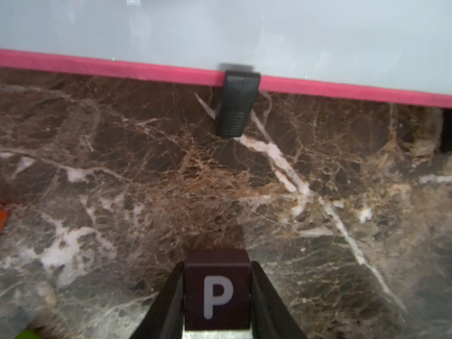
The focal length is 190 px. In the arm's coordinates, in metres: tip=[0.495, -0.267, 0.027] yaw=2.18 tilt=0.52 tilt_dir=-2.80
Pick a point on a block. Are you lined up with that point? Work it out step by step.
Block: at (216, 270)
Where the gripper would land: (216, 272)
Error right in the picture ≈ -0.002 m
Error up in the picture ≈ 0.006 m
Picture right, in the arm's axes = (cos(yaw), sin(yaw)) = (cos(2.18), sin(2.18)) = (-0.572, 0.820)
Picture up, in the arm's axes = (-sin(yaw), cos(yaw)) = (-0.820, -0.572)
Move = error right * picture right + error up * picture up = -0.002 * (-0.572, 0.820) + 0.006 * (-0.820, -0.572) = (-0.004, -0.005) m
Target = tip + move = (0.495, -0.267) + (-0.004, -0.005) = (0.491, -0.272) m
Distance to move = sqrt((-0.004)^2 + (-0.005)^2) = 0.006 m
Lined up (within 0.02 m)? 0.006 < 0.02, so yes
